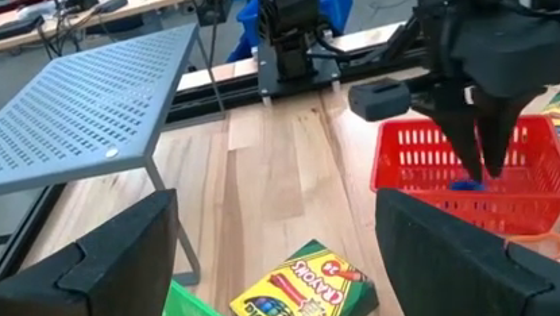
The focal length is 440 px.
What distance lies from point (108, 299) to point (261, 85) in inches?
24.97

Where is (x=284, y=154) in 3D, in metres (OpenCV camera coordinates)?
(0.004, -0.005, 0.564)

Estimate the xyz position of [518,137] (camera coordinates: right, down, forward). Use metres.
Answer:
(0.223, -0.020, 0.429)

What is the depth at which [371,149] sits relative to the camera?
21.10 inches

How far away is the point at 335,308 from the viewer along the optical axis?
34.3 centimetres

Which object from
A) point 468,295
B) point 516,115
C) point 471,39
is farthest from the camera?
point 516,115

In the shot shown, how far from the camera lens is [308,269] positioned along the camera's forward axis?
0.377 metres

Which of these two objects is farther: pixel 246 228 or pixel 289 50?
pixel 289 50

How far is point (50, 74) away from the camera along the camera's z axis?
556 mm

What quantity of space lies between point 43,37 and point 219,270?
1.735 m

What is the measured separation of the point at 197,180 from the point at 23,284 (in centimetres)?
50.6

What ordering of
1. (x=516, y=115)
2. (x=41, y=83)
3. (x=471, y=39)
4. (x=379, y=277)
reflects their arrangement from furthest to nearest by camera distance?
(x=41, y=83) > (x=379, y=277) > (x=516, y=115) > (x=471, y=39)

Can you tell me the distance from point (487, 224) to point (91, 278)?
0.394m

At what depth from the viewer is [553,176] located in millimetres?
382

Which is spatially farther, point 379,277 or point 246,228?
point 246,228

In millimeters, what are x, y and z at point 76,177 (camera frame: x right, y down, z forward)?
(-168, 16, 348)

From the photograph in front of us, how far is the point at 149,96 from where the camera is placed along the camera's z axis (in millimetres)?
427

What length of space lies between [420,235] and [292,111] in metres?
0.566

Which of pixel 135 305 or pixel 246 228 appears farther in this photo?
pixel 246 228

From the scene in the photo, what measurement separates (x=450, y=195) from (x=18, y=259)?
18.72 inches

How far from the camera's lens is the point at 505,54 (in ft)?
0.884

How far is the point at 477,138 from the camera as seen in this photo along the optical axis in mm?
367

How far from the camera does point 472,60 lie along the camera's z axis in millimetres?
301
